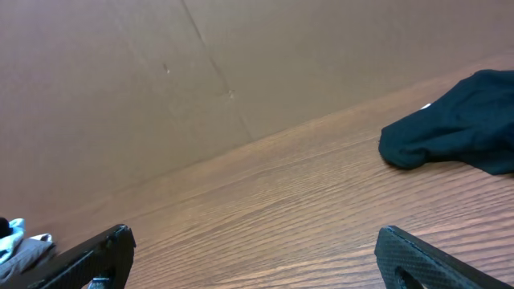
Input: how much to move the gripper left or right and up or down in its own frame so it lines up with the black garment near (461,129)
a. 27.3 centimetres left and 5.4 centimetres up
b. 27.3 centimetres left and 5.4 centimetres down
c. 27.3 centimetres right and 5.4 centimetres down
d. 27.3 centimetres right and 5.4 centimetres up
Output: c
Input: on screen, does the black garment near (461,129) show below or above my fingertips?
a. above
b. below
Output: a
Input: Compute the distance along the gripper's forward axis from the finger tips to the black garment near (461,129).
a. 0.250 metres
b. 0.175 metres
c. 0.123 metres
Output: a
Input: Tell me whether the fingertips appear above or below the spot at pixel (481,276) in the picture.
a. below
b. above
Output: b
